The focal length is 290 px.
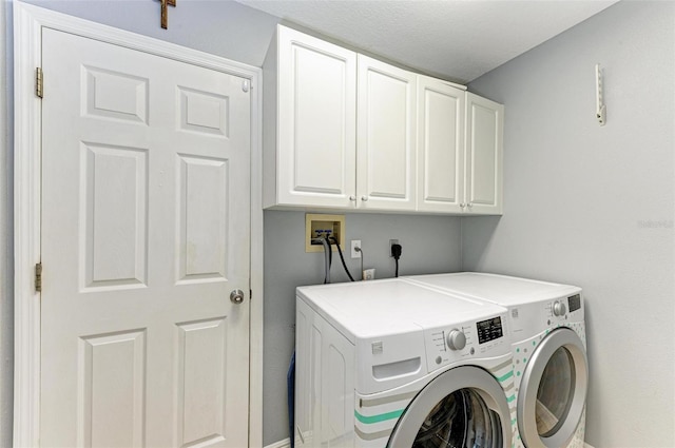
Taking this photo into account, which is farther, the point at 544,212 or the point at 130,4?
the point at 544,212

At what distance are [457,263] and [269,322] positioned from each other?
1.48m

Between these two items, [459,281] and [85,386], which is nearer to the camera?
[85,386]

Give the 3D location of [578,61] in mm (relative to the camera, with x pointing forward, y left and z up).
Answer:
(1580, -1295, 873)

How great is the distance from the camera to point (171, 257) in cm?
132

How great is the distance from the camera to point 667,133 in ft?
4.20

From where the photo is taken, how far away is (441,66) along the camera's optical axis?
2045 millimetres

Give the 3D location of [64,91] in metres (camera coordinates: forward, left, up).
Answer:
(1.13, 1.05, 0.51)

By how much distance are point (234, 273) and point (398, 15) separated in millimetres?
1564

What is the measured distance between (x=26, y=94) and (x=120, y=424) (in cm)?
134

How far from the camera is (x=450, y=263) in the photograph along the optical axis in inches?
88.2

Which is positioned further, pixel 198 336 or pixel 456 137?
pixel 456 137

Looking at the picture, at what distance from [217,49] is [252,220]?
849mm

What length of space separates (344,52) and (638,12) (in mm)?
1364

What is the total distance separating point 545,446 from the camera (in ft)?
4.22

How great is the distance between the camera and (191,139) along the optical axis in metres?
1.36

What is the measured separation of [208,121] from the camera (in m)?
1.39

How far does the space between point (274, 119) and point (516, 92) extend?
160 cm

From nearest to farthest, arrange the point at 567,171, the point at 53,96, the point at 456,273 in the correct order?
1. the point at 53,96
2. the point at 567,171
3. the point at 456,273

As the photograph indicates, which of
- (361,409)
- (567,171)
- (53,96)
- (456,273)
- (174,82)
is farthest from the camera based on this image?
(456,273)

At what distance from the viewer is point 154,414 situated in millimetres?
1290

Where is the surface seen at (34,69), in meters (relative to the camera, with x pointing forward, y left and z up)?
(1.08, 1.11, 0.57)

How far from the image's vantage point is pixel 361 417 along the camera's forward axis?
2.80 ft
